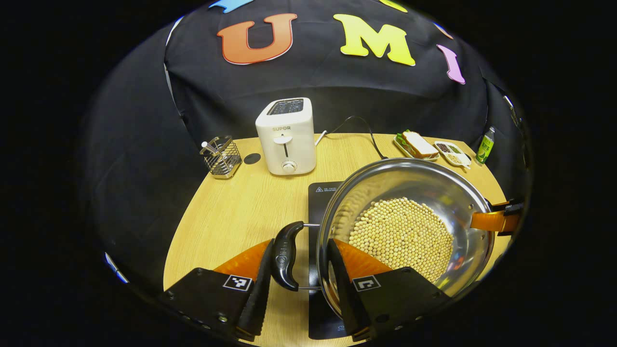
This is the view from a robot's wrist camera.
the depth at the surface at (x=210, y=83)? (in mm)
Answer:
The distance between the lens and the surface at (x=210, y=83) is 393 mm.
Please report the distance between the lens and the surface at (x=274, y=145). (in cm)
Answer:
From where the picture was taken, the surface at (x=274, y=145) is about 30.3 cm away.
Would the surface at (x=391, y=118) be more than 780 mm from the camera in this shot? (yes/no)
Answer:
No.
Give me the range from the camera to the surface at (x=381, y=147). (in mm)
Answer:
Relative to the camera, the surface at (x=381, y=147) sits at a depth of 453 mm.
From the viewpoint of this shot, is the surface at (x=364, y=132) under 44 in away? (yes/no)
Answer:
Yes.
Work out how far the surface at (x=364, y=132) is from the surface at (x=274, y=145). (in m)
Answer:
The surface at (x=364, y=132) and the surface at (x=274, y=145) sit about 0.436 m from each other.
